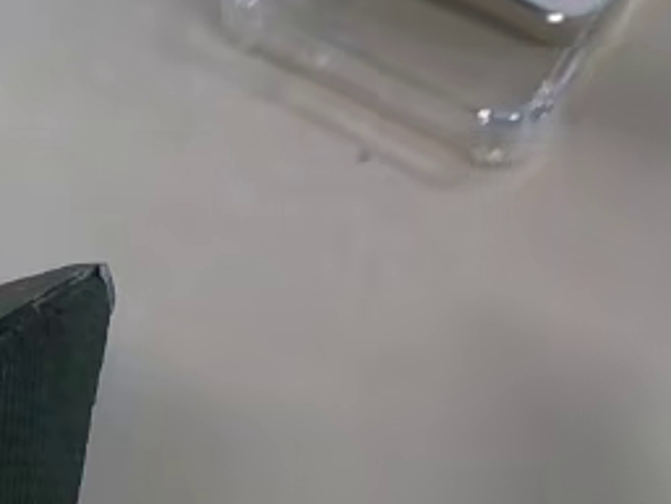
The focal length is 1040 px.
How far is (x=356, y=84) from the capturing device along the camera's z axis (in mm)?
171

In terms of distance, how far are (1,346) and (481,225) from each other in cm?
9.7

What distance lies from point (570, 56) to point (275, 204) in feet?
0.196

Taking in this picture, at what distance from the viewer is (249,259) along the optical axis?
15.3cm

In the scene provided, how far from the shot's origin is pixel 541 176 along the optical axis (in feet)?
0.540

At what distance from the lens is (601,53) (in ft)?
0.586

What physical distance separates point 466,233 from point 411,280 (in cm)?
1.2

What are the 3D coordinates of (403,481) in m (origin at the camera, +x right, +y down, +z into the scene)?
(0.009, 0.030, 0.132)

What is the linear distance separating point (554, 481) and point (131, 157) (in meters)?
0.079

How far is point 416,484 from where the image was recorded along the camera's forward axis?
131mm

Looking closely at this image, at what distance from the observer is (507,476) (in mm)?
132

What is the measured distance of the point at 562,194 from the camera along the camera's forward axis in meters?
0.163

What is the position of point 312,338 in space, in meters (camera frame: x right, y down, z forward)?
(-0.003, 0.012, 0.146)

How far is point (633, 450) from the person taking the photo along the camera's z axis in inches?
5.25

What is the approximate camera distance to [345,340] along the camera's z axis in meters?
0.146

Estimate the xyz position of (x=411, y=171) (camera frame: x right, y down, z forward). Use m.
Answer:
(0.012, -0.013, 0.164)
